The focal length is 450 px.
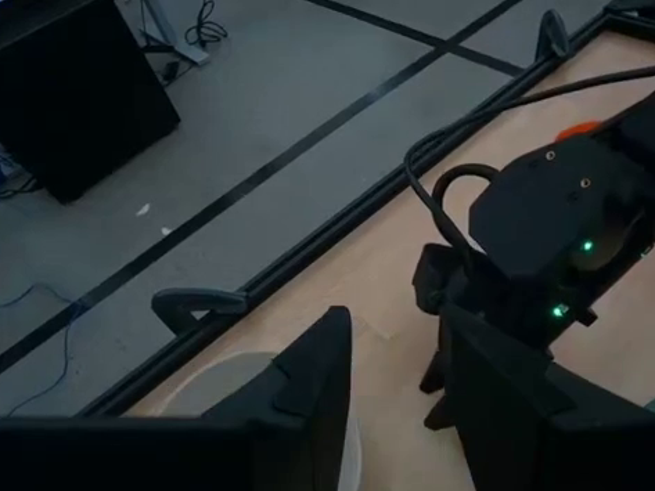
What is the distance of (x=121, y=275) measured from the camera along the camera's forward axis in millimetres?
1583

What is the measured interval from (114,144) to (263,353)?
1794mm

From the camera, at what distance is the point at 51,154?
175.5cm

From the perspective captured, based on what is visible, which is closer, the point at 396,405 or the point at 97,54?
the point at 396,405

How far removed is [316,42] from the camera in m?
2.284

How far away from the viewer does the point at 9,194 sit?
2.016 meters

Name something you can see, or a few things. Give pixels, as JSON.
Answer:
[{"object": "bowl", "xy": [225, 392]}]

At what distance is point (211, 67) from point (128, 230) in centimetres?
105.5

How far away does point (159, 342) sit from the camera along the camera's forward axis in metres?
1.378

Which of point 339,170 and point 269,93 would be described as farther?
point 269,93

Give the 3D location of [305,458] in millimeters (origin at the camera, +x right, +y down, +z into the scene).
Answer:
(-3, 26, 55)

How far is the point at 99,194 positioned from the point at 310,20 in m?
1.426

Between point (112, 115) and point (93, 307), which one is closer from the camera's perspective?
point (93, 307)

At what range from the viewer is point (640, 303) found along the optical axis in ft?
1.280

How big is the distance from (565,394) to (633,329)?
0.400m

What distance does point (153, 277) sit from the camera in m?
1.551

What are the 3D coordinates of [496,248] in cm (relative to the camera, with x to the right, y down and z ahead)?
(8.8, 0.1, 22.8)

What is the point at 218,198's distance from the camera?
1.721 metres
